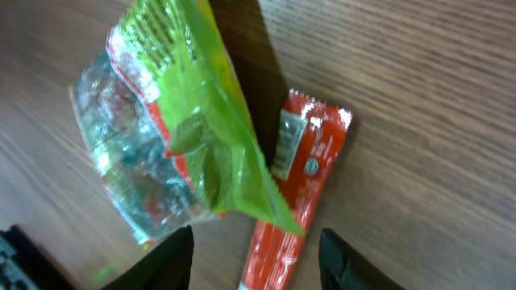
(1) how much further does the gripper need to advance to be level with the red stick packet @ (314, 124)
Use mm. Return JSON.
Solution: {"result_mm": 44}
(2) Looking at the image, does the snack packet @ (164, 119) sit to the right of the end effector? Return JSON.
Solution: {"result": false}
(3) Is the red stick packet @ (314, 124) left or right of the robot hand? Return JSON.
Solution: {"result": "right"}
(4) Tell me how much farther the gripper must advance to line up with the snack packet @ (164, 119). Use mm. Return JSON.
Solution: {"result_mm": 64}
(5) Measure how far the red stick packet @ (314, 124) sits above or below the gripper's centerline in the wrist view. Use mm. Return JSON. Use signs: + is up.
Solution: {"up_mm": 28}
